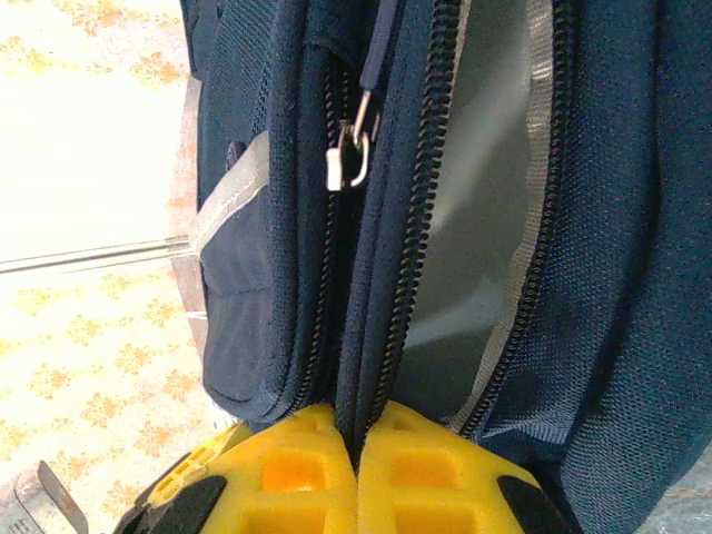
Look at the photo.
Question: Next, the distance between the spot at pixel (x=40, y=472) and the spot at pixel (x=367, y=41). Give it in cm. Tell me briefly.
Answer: 25.4 cm or so.

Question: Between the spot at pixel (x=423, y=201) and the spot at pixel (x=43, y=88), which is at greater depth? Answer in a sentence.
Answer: The farther one is the spot at pixel (x=43, y=88).

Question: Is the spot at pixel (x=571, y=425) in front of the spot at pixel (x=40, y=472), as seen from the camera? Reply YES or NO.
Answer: YES

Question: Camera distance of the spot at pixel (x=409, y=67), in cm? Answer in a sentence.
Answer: The depth is 6.6 cm.

